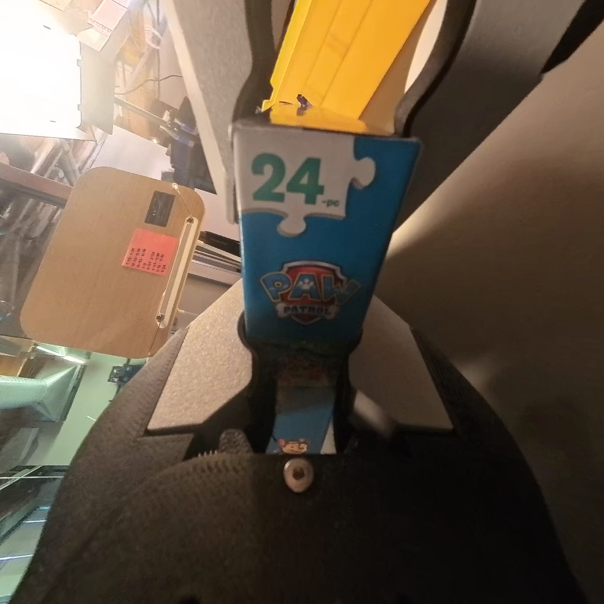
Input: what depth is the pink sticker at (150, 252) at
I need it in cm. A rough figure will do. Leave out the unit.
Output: 47
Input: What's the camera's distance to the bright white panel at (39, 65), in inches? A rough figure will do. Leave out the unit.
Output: 23
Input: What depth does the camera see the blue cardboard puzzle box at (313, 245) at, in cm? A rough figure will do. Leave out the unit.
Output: 6
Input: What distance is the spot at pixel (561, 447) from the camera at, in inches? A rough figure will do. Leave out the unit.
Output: 4
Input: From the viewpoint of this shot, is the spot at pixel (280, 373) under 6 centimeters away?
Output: No
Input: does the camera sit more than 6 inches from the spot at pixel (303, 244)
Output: No
